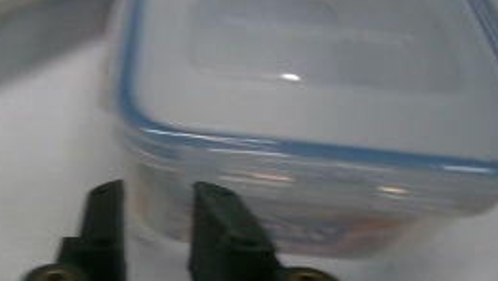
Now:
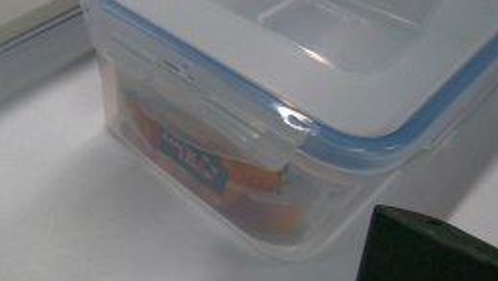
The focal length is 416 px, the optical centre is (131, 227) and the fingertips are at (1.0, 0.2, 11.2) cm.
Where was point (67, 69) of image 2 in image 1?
[77, 43]
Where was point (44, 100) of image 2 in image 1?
[56, 72]
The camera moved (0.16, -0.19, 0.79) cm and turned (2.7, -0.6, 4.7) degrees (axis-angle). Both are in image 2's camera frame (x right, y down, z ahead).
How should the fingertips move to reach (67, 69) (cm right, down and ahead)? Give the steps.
In image 1: (77, 43)
Lens distortion: small
Corrected for the turn = (77, 43) rotated by (-2.7, 0.6, -4.7) degrees = (69, 71)
Parallax in x = 69 - 67 = 2 px, too small to triangulate
Depth by eye: about 22.6 cm
Right of the camera = (x - centre x) * depth / focal length = (67 - 131) * 22.6 / 416 = -3.5 cm
Down from the camera = (y - centre y) * depth / focal length = (69 - 227) * 22.6 / 416 = -8.6 cm
From the fingertips = (right, down, depth) - fingertips = (-3.5, -8.6, 22.6) - (1.0, 0.2, 11.2) = (-4.5, -8.8, 11.4) cm
Between the fingers? no
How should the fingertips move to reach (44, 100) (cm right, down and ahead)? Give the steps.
In image 1: (56, 72)
Lens distortion: small
Corrected for the turn = (56, 72) rotated by (-2.7, 0.6, -4.7) degrees = (50, 101)
Parallax in x = 50 - 44 = 6 px, too small to triangulate
Depth by eye: about 21.3 cm
Right of the camera = (x - centre x) * depth / focal length = (44 - 131) * 21.3 / 416 = -4.5 cm
Down from the camera = (y - centre y) * depth / focal length = (100 - 227) * 21.3 / 416 = -6.5 cm
From the fingertips = (right, down, depth) - fingertips = (-4.5, -6.5, 21.3) - (1.0, 0.2, 11.2) = (-5.5, -6.7, 10.1) cm
Between the fingers? no
